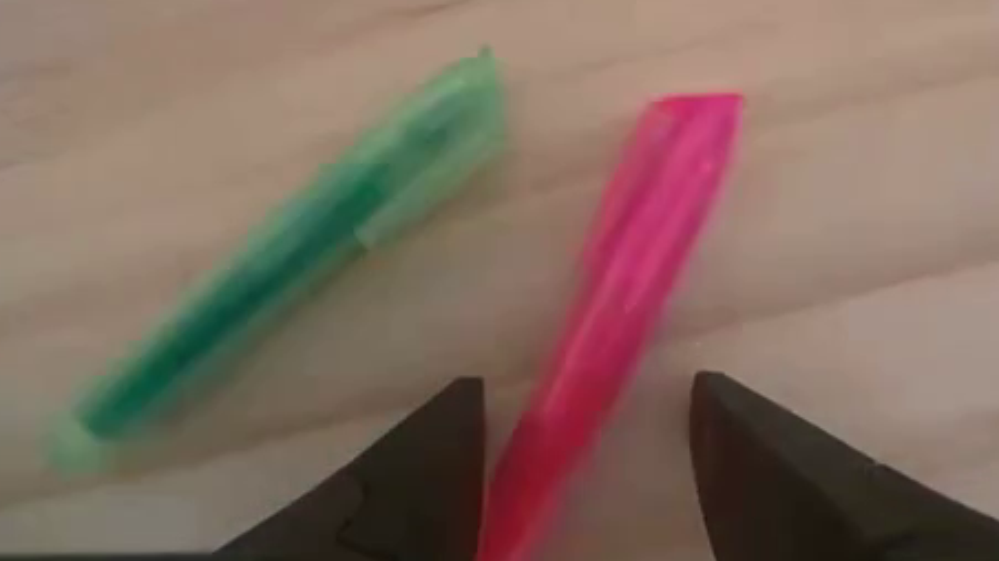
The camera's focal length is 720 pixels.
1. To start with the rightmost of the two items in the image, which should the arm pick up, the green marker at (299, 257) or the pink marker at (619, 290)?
the pink marker
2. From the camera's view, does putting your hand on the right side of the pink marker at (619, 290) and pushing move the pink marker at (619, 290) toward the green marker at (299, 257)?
yes
